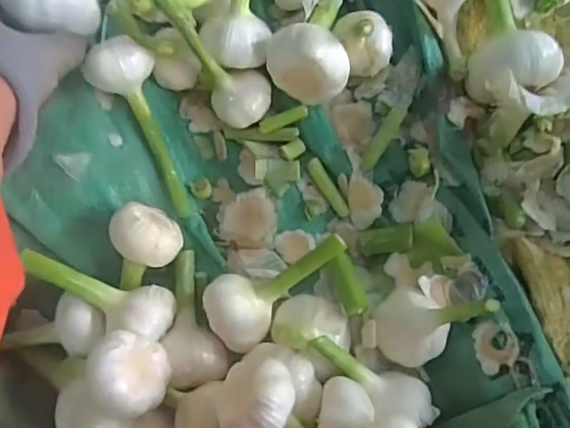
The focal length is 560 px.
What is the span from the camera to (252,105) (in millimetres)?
430

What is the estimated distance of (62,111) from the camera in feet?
1.379

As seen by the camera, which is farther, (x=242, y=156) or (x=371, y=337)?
(x=242, y=156)

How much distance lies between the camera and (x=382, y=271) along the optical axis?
0.422 m

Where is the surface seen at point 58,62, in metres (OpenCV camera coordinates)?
(-0.147, -0.098, 0.365)

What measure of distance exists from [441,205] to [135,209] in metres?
0.222

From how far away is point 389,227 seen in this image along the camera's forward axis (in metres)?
0.428

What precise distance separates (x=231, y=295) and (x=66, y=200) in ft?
0.482

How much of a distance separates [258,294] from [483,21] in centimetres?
27.9

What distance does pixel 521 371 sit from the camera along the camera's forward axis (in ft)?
1.249

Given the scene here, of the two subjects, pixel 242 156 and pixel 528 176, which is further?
pixel 242 156

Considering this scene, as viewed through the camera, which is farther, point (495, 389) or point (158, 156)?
point (158, 156)

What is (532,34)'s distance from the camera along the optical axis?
0.388m

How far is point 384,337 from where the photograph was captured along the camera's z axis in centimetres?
39.6

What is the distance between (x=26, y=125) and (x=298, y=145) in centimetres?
19.8

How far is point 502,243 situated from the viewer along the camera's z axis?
0.400 meters

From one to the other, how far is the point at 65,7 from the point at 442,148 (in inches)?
11.46

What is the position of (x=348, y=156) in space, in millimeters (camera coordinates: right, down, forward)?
(49, -44, 432)

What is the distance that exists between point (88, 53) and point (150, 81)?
57mm

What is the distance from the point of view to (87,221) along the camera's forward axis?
1.399ft

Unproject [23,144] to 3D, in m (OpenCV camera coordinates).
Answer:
(-0.148, -0.040, 0.318)
